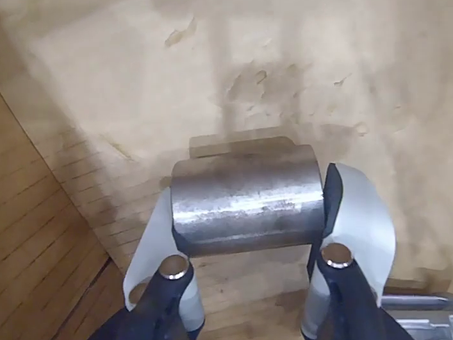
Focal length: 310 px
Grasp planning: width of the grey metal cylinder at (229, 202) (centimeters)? It's about 3cm across.
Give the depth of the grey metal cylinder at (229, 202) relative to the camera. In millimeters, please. Maybe 100mm.
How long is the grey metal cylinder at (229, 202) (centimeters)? Probably 5cm.
